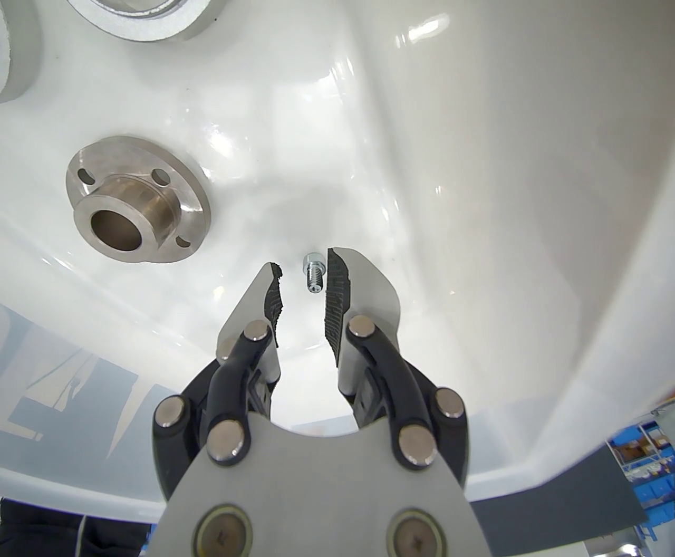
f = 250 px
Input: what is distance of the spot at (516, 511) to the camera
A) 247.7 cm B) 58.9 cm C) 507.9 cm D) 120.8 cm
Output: B
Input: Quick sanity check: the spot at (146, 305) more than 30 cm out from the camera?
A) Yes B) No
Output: B
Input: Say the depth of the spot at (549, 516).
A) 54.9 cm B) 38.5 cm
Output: A
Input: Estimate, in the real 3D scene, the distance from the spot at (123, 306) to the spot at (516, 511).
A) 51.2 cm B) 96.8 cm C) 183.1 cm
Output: B
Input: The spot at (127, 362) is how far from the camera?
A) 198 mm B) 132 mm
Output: A
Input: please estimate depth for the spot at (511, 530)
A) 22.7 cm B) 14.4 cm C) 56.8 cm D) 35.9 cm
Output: C
